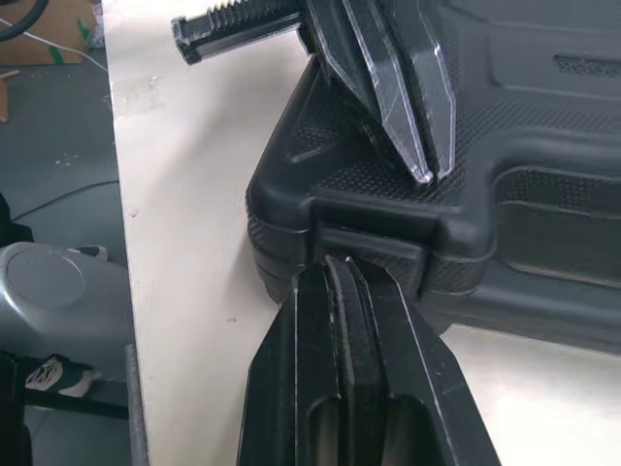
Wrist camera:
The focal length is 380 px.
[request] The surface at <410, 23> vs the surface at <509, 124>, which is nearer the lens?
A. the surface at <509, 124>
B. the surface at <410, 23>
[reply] B.
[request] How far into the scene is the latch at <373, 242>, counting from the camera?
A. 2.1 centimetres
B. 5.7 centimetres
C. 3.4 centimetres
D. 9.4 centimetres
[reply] D.
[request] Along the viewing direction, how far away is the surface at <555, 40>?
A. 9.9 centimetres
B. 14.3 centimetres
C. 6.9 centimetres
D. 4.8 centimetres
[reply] B.
